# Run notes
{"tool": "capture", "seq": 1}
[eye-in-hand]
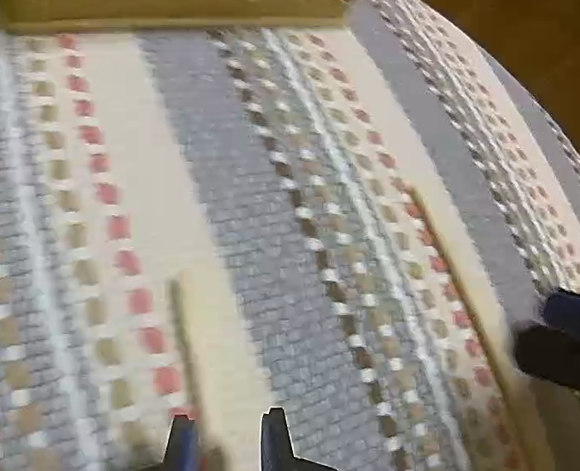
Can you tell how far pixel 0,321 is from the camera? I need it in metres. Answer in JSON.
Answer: {"value_m": 0.129}
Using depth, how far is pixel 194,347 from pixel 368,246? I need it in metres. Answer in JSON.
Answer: {"value_m": 0.084}
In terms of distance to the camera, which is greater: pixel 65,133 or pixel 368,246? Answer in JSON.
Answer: {"value": "pixel 368,246"}
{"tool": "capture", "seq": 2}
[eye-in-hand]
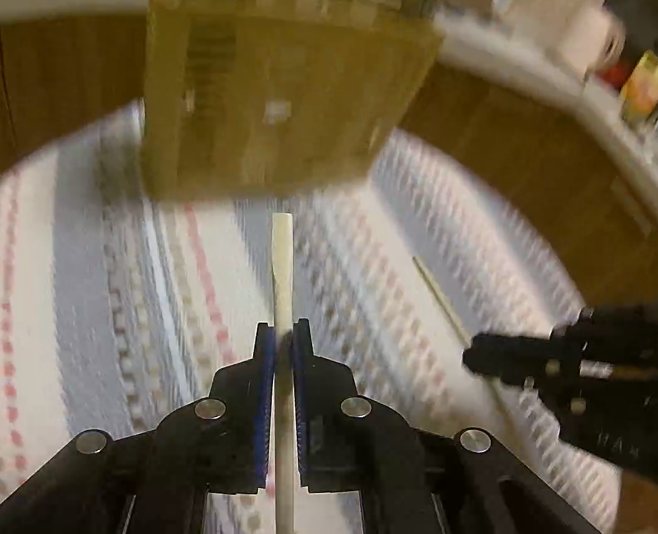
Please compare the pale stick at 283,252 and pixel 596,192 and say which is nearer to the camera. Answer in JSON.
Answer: {"value": "pale stick at 283,252"}
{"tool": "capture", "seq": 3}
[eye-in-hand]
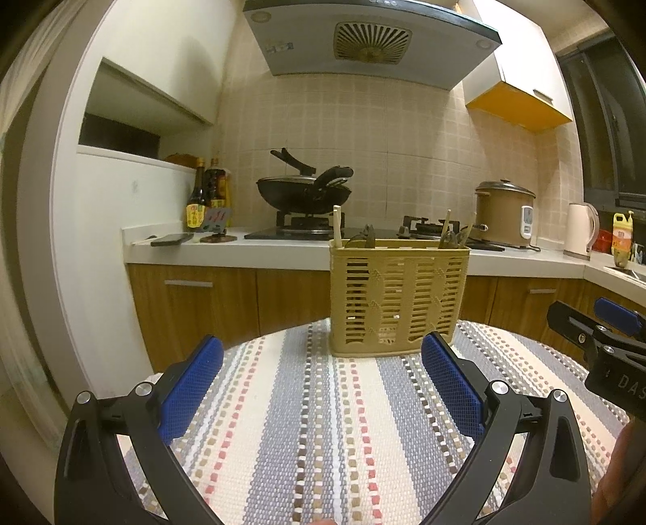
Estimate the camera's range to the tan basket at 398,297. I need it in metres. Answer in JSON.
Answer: {"value_m": 0.295}
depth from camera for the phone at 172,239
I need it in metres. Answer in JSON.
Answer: {"value_m": 0.505}
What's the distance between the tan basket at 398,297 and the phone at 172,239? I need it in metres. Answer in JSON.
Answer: {"value_m": 0.503}
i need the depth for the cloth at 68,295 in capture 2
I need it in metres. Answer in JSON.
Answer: {"value_m": 0.182}
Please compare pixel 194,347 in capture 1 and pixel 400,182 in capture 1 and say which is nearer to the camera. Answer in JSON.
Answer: {"value": "pixel 194,347 in capture 1"}
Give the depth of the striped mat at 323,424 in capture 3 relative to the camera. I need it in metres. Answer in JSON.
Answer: {"value_m": 0.203}
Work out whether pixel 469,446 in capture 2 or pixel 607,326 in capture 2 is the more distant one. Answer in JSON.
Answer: {"value": "pixel 607,326 in capture 2"}
